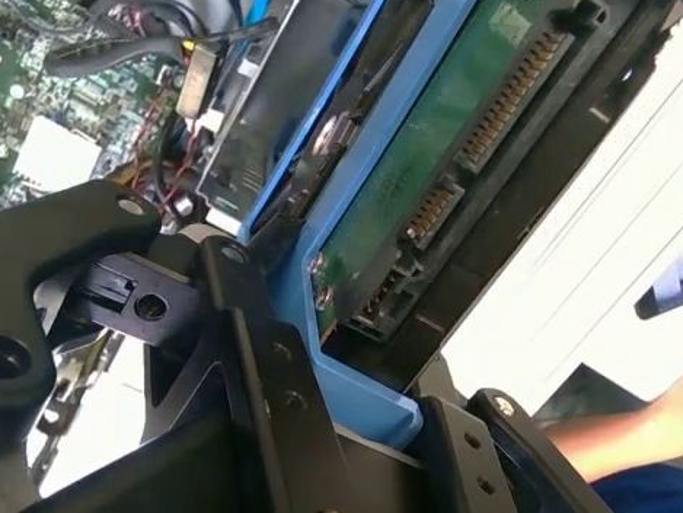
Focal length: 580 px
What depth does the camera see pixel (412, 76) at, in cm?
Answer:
13.0
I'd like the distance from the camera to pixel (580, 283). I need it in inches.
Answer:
19.8
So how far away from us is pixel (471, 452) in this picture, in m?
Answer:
0.098
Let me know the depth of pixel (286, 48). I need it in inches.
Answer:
14.7
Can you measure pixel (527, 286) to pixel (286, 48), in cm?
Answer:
27.8
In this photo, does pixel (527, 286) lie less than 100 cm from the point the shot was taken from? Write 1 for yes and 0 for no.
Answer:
1
